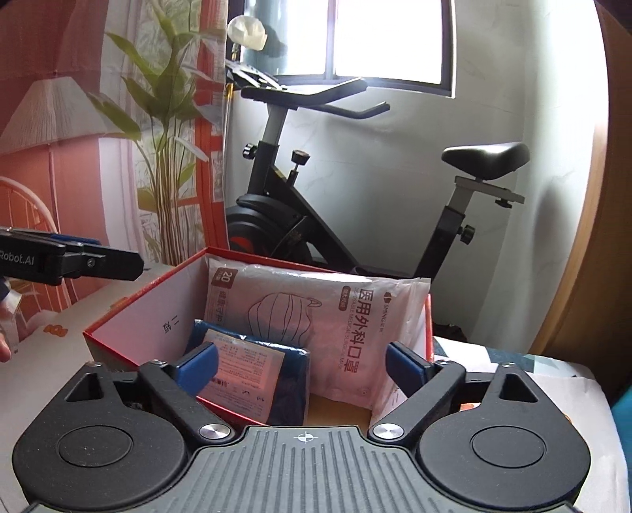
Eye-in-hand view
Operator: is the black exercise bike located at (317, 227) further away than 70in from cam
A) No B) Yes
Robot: A) No
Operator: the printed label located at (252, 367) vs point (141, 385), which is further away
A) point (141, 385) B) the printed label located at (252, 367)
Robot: B) the printed label located at (252, 367)
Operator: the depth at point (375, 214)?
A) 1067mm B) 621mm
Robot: A) 1067mm
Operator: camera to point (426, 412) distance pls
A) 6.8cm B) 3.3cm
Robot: A) 6.8cm
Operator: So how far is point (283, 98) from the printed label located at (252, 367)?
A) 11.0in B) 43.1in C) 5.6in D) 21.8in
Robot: D) 21.8in
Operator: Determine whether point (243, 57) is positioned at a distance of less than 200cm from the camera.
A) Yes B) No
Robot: A) Yes
